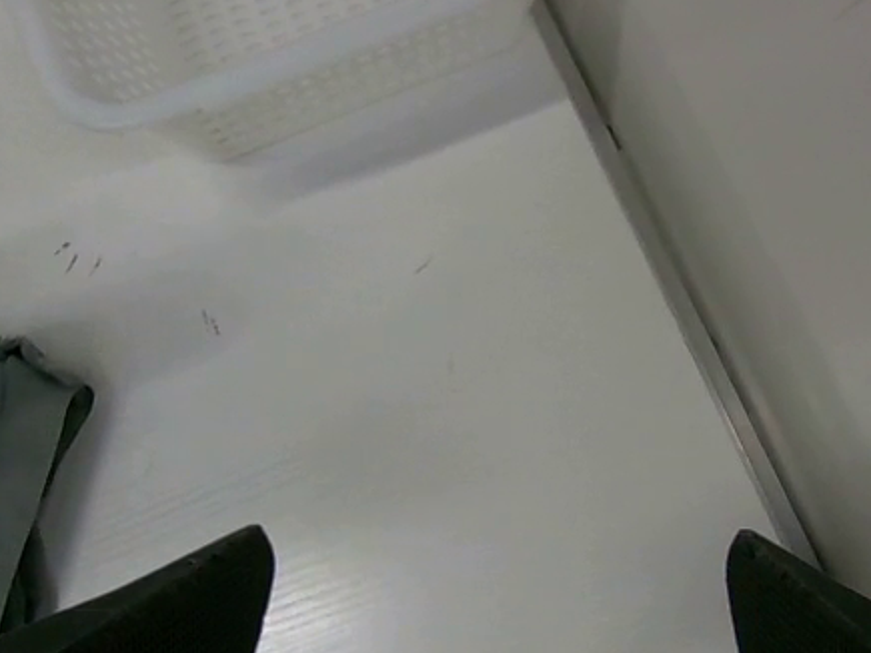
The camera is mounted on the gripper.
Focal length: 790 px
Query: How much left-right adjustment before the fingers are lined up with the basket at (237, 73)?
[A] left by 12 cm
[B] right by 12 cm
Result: A
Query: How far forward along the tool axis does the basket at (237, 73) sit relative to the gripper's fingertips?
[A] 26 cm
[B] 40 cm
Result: A
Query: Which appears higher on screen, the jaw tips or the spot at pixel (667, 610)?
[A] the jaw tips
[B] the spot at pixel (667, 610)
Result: A
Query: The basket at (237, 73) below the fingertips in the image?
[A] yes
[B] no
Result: B
